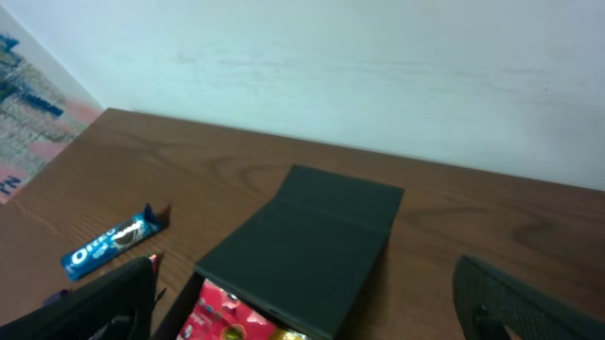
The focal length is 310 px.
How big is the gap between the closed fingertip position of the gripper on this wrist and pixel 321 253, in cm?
31.9

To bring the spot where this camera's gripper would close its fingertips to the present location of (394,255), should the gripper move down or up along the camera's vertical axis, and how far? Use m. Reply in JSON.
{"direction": "down", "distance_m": 0.083}

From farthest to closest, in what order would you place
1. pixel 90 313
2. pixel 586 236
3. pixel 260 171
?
pixel 260 171, pixel 586 236, pixel 90 313

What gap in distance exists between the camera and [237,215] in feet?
1.74

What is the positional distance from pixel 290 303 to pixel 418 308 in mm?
156

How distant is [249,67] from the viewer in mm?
556

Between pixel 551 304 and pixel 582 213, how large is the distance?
17.22 inches

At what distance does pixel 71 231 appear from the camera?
626 mm

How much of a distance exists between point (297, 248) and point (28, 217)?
0.68 metres

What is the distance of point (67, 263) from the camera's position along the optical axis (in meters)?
0.52

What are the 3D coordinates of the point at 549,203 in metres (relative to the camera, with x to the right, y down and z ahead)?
(0.327, 0.046, 0.397)

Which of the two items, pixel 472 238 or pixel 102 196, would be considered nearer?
pixel 472 238

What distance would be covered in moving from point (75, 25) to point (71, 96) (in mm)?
403

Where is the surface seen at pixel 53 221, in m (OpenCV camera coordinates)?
(-0.538, 0.116, 0.664)

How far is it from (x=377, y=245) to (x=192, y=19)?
48.4 centimetres

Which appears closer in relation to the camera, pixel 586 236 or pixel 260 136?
pixel 586 236

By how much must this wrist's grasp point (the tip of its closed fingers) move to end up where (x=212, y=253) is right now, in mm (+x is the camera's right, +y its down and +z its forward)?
(-118, 80, 318)

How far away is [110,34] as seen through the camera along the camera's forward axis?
695 millimetres

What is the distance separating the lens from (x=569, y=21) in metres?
0.30

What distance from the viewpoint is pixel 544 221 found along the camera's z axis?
38.5cm

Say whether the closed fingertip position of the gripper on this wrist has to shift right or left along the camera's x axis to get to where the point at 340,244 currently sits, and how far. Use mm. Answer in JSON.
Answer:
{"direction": "right", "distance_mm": 56}

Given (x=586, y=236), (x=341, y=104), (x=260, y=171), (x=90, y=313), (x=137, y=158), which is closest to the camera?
(x=90, y=313)

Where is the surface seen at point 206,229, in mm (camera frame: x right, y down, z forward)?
(-161, 105, 530)

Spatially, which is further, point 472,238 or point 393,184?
point 393,184

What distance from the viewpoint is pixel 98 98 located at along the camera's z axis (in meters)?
0.99

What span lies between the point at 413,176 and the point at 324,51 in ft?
0.77

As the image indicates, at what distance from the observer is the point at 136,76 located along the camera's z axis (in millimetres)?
769
